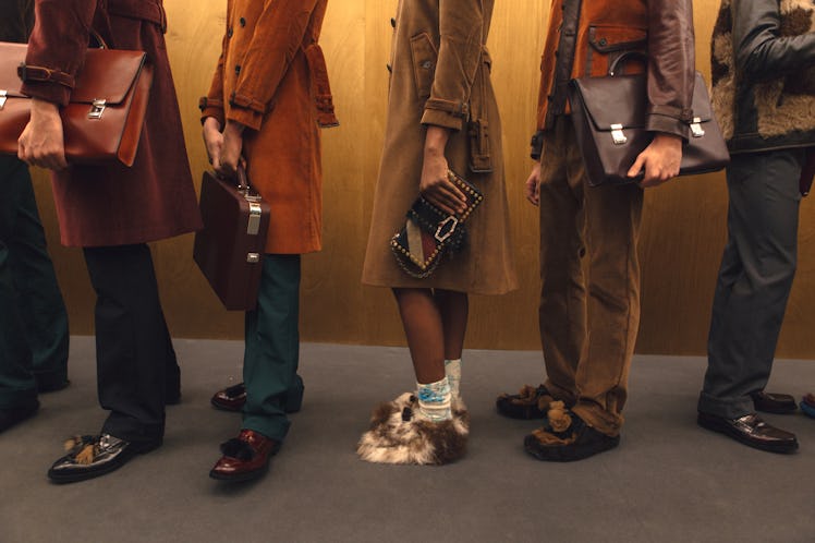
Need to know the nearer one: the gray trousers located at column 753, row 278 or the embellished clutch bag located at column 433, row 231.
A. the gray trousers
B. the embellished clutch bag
B
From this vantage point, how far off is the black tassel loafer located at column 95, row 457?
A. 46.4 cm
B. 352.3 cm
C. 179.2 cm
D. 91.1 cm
C
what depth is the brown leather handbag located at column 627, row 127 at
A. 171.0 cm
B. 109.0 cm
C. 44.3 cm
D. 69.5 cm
A
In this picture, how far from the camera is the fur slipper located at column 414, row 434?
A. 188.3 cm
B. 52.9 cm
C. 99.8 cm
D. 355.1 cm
A
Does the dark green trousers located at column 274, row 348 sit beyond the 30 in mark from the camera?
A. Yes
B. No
A
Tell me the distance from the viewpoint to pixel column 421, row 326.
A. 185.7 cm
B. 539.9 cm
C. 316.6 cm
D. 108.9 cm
A
